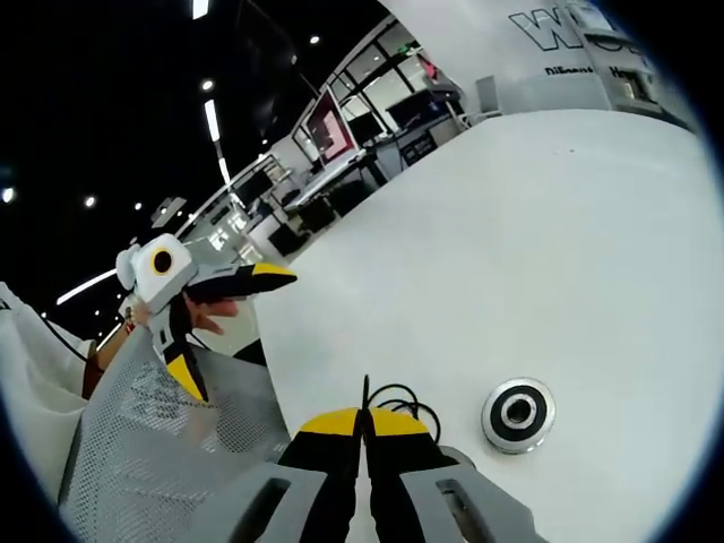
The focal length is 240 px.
I'm trying to tell which is farther from the camera, the metal wheel at (517, 414) or pixel (313, 293).
Answer: Pixel (313, 293)
How far does pixel (358, 128) lie from the point of view of this shot, in meters? A rough figure will do.
Answer: 2.25 m
What depth does the camera see pixel (215, 243) at, in meters? A rough figure will do.
Answer: 4.58 m
what is distance of pixel (332, 281) to the camera
I need it in meters. A rough figure will do.
Answer: 0.36 m
Depth comparison between pixel (494, 327) and pixel (306, 226): which is farther?
Answer: Pixel (306, 226)
please estimate depth for pixel (379, 350)
I need it in meters. A rough figure will do.
Answer: 0.21 m
